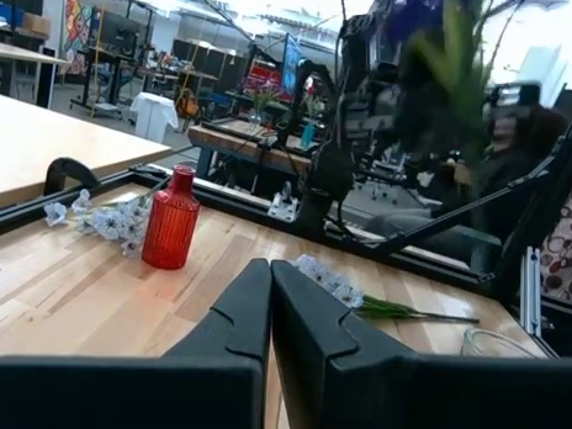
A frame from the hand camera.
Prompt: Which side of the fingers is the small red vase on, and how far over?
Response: Left 9.2 cm.

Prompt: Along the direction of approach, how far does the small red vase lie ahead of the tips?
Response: About 36.0 cm.

